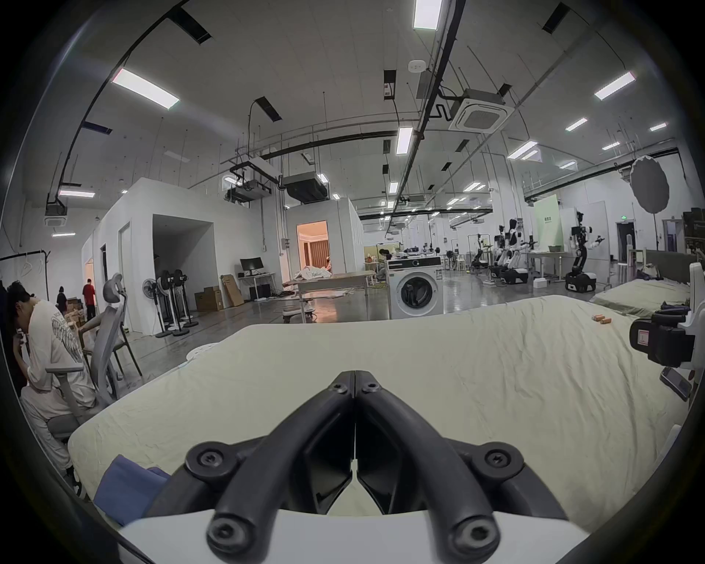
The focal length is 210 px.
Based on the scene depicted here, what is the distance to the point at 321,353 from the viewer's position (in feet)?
2.343

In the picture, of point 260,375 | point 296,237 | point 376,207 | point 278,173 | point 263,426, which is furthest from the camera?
point 376,207

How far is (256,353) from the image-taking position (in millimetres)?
715

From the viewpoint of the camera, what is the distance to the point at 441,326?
83.7 cm

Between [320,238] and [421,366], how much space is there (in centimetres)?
744.4

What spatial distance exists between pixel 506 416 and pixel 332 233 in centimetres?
707.8

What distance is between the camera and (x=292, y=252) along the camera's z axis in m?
7.218

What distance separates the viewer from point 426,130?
218.39 inches

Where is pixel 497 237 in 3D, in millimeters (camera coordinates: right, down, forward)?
(4273, -1324, 5125)

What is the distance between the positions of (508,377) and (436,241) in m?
8.181

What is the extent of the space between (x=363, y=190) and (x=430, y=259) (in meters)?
8.082

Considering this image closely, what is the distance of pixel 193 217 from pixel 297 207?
3.818 m

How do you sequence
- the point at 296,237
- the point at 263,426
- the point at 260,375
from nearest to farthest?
the point at 263,426
the point at 260,375
the point at 296,237

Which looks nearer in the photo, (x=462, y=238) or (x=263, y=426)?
(x=263, y=426)

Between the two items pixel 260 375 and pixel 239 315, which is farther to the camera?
pixel 239 315

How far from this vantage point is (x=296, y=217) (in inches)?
277.96

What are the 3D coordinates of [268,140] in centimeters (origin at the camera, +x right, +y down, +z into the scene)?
(-269.8, -457.2, 531.5)

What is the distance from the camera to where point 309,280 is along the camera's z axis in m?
2.174

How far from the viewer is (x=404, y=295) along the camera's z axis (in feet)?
7.341

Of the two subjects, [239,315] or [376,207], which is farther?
[376,207]

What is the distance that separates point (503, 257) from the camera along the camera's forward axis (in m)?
4.646

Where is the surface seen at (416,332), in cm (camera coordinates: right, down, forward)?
(25.9, 20.6, 81.5)

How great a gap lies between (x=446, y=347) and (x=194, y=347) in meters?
2.942
